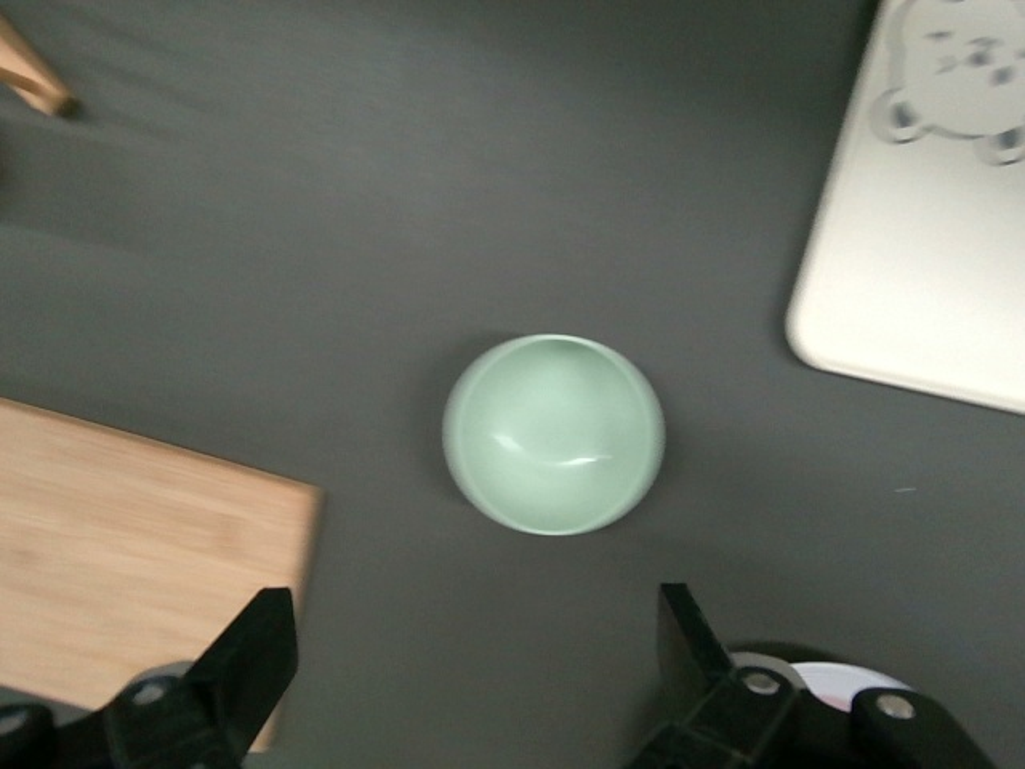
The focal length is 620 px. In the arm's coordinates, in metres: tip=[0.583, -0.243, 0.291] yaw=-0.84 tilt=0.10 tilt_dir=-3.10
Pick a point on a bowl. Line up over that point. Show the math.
Bowl: at (553, 431)
Going straight down, the gripper lands at: (528, 411)
Offset right in the picture ≈ 0.019 m
Offset up in the picture ≈ -0.015 m
Picture right, in the arm's axes = (cos(yaw), sin(yaw)) = (cos(-0.84), sin(-0.84)) = (0.667, -0.745)
Picture up, in the arm's axes = (-sin(yaw), cos(yaw)) = (0.745, 0.667)
Move = offset right × picture right + offset up × picture up = 0.019 × (0.667, -0.745) + (-0.015) × (0.745, 0.667) = (0.001, -0.024) m
New position = tip + move = (0.583, -0.243) + (0.001, -0.024) = (0.584, -0.267) m
Distance to move = √(0.001² + (-0.024)²) = 0.024 m
Already lined up (within 0.02 m)? 0.024 ≥ 0.02, so no
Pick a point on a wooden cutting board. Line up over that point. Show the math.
Wooden cutting board: at (136, 540)
Going straight down, the gripper lands at: (528, 411)
Offset right in the picture ≈ -0.307 m
Offset up in the picture ≈ -0.100 m
Picture right, in the arm's axes = (cos(yaw), sin(yaw)) = (cos(-0.84), sin(-0.84)) = (0.667, -0.745)
Picture up, in the arm's axes = (-sin(yaw), cos(yaw)) = (0.745, 0.667)
Move = offset right × picture right + offset up × picture up = -0.307 × (0.667, -0.745) + (-0.100) × (0.745, 0.667) = (-0.279, 0.162) m
New position = tip + move = (0.583, -0.243) + (-0.279, 0.162) = (0.304, -0.081) m
Distance to move = √((-0.279)² + 0.162²) = 0.323 m
Already lined up (within 0.02 m)? 0.323 ≥ 0.02, so no
